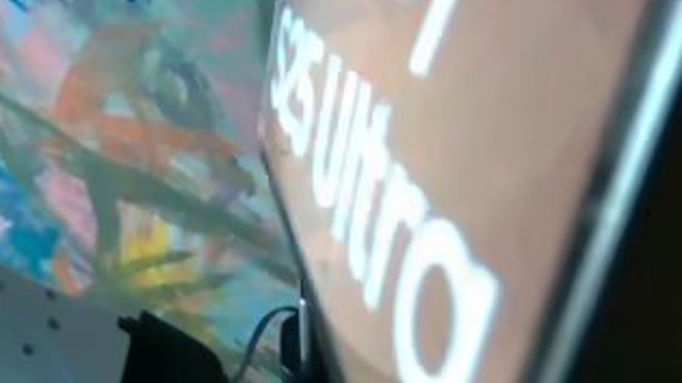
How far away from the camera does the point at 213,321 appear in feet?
4.386

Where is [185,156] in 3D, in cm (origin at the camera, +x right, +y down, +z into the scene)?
(-23.2, -5.0, 103.8)

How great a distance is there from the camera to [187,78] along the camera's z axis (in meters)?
0.936

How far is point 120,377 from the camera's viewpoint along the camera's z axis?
0.314 m

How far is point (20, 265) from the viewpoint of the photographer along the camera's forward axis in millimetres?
1304

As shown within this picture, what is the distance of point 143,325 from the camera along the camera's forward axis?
33.2 centimetres

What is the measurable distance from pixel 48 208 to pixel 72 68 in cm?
32.6

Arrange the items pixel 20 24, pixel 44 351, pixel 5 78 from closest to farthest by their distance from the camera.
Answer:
pixel 44 351 < pixel 20 24 < pixel 5 78

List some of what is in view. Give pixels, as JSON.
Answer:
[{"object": "phone", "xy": [477, 189]}]

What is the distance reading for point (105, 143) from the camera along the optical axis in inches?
41.14

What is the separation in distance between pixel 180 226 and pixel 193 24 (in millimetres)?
389

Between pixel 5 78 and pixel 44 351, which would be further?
pixel 5 78

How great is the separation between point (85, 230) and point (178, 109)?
0.367m

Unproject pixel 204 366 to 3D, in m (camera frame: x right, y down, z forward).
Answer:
(-0.069, 0.089, 0.346)

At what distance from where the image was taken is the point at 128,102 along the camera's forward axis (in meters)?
0.982

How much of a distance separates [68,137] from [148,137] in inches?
5.22

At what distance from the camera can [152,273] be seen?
1.261 m
